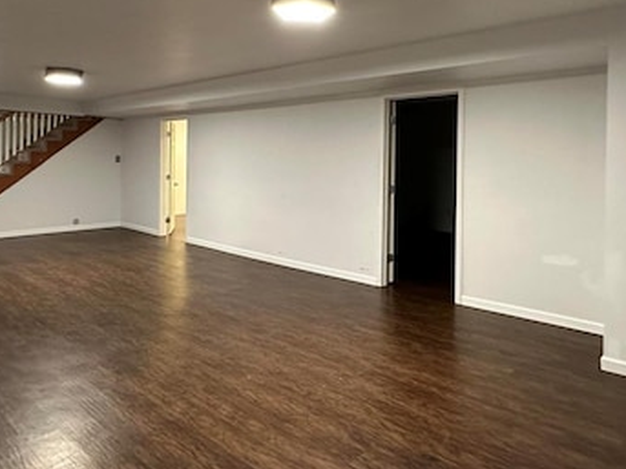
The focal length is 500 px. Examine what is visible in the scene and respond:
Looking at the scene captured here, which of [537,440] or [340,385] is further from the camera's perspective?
[340,385]

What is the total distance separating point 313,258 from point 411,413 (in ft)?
12.0

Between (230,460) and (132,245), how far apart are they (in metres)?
6.17

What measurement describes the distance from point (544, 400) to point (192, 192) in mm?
6329

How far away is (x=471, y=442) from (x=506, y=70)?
3.01 meters

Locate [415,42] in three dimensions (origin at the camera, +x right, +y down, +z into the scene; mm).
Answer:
(886, -1672, 4142)

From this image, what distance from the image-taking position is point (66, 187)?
917cm

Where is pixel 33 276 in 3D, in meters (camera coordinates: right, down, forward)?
(-3.33, 0.46, 6.09)

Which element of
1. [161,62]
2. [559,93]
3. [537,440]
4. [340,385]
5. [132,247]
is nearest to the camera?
[537,440]

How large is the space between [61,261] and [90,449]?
490 centimetres

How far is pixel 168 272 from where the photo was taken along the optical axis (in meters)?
6.37

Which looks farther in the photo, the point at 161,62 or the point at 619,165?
the point at 161,62

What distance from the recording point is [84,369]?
354cm

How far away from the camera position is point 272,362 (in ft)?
12.2

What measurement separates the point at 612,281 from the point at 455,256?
6.01ft

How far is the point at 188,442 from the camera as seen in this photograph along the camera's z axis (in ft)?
8.83

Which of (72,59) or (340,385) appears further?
(72,59)

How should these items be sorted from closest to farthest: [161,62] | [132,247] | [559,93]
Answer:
[559,93]
[161,62]
[132,247]

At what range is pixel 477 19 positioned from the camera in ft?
11.3

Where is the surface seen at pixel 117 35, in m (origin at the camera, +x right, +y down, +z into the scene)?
(-1.63, -1.67, 3.97)

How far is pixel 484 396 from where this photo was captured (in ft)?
10.7

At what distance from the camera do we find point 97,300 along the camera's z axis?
5.15m

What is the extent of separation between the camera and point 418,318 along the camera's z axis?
477 centimetres
